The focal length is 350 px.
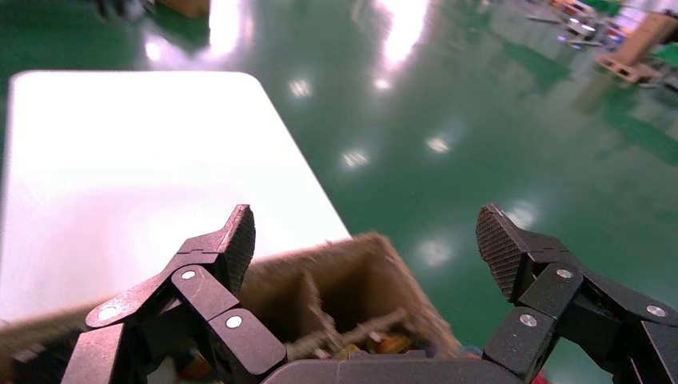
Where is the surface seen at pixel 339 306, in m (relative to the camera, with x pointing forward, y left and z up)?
(0.509, 0.003, -0.161)

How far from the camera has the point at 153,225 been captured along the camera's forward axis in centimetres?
64.3

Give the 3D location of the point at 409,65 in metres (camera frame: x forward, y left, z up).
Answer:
(2.864, -0.564, 1.076)

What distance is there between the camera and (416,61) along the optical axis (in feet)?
9.75

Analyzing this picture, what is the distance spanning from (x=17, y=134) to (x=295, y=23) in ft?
8.50

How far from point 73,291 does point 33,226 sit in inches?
5.91

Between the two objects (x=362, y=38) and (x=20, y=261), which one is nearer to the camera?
(x=20, y=261)

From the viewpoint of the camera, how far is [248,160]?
0.82m

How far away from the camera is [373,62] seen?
2.71 m

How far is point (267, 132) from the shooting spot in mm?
904

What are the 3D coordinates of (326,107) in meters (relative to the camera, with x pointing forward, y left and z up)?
(2.167, 0.091, 0.548)

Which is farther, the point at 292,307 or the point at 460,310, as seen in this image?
the point at 460,310

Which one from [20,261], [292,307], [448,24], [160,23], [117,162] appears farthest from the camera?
[448,24]

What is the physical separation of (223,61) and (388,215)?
5.699ft

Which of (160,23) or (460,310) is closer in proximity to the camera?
(460,310)

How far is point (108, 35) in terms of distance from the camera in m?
2.08

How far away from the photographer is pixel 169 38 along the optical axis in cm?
225.6

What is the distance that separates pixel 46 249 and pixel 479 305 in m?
0.86

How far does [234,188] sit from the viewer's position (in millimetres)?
755

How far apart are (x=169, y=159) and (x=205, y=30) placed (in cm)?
210.6

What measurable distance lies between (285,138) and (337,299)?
526 mm

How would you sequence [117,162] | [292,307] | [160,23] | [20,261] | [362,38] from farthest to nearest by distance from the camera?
[362,38]
[160,23]
[117,162]
[20,261]
[292,307]

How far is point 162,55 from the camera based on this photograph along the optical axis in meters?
2.11
